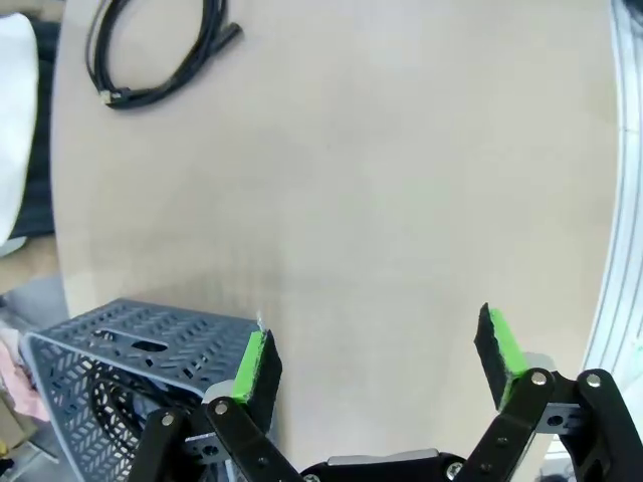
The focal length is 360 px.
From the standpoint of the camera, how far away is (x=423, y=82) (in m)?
0.259

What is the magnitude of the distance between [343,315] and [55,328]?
0.885 ft

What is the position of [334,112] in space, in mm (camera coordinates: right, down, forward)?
(9, -107, 278)

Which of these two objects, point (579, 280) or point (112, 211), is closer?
point (579, 280)

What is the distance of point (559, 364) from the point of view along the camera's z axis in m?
0.283

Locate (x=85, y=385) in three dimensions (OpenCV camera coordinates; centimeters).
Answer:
(-26.4, 15.4, 32.5)

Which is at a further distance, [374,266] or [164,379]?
[374,266]

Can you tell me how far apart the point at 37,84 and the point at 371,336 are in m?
0.487

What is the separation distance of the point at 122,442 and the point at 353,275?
0.371m

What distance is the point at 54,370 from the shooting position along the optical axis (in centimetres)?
28.3

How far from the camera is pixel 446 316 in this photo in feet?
0.970

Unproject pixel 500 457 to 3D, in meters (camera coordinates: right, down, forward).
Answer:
(0.039, 0.046, 0.063)

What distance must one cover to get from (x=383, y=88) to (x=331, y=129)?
53 mm

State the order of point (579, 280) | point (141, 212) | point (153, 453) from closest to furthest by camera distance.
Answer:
1. point (153, 453)
2. point (579, 280)
3. point (141, 212)

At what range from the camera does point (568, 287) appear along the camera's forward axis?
0.268 meters

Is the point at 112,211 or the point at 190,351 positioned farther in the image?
the point at 112,211

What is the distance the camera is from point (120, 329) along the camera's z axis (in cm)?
28.5

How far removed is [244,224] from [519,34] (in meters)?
0.289

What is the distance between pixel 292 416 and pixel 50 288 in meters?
1.987

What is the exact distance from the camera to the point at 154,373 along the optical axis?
219mm

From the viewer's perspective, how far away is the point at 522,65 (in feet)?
0.779

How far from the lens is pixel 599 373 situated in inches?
3.29

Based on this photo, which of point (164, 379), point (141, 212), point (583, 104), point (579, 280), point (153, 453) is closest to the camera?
point (153, 453)
